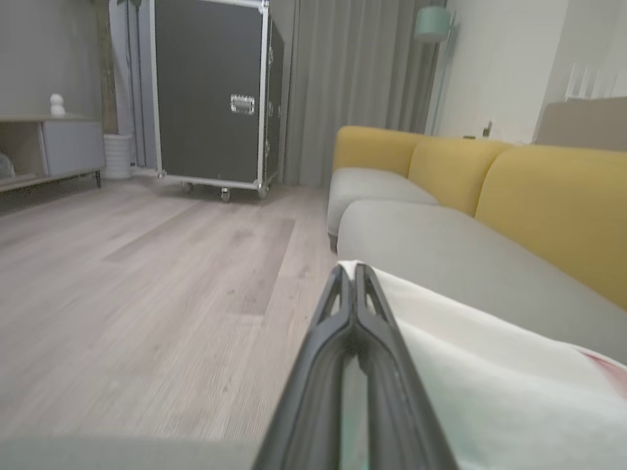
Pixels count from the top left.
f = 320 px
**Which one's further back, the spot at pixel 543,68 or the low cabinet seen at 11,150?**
low cabinet seen at 11,150

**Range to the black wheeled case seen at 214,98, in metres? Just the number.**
2.224

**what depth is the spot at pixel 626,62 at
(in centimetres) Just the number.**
125.1

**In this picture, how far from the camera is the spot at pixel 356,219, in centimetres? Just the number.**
116.1

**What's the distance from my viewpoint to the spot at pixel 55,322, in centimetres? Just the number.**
98.6

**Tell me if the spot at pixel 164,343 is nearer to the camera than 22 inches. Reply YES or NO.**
NO

